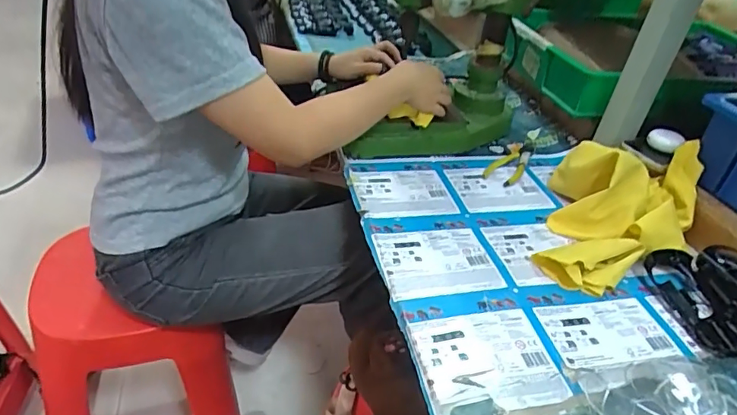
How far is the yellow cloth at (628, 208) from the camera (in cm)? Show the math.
Edge pixels: (546, 218), (694, 217)
Real span ~ 18.6 cm
Span in pixels = sqrt((694 - 546)**2 + (218 - 217)**2) = 148 px
Focal length ~ 500 px
Depth = focal length * real span / span in pixels = 500 * 18.6 / 148 = 62.8 cm
